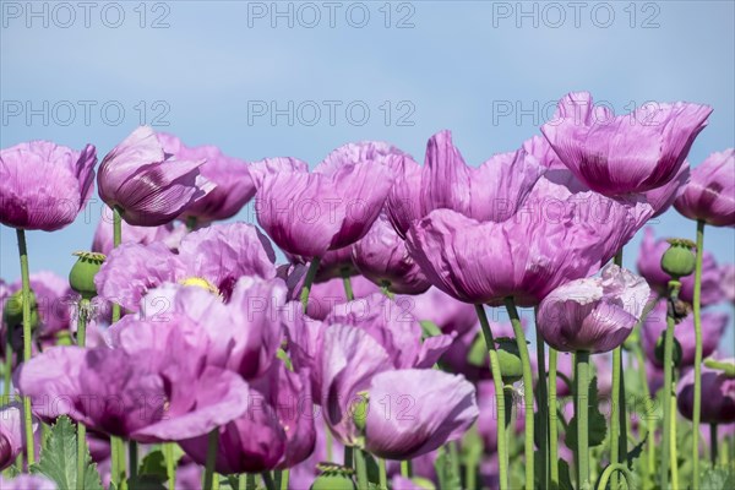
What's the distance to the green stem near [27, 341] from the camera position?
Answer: 0.927 m
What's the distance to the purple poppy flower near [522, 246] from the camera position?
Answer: 0.818 m
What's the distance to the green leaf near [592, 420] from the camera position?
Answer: 0.993 m
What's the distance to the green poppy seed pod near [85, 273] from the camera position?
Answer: 0.965 m
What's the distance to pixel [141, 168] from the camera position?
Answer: 0.941 m
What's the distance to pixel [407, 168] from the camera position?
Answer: 0.867 m
